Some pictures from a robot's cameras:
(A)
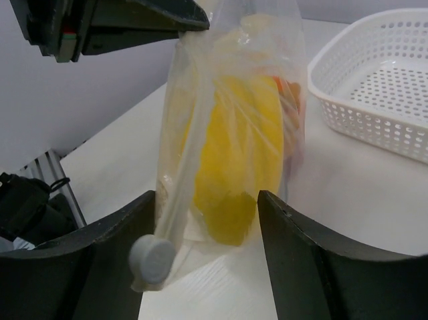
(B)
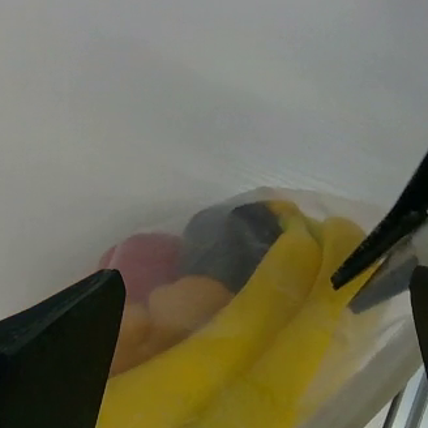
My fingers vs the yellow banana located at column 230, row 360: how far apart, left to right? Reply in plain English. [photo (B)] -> Probably 1.5cm left.
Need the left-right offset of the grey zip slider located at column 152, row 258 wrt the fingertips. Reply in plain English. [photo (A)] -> 1.8cm left to line up with the grey zip slider located at column 152, row 258.
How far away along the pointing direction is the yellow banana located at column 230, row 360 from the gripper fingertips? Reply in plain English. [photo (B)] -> It's 1.2cm.
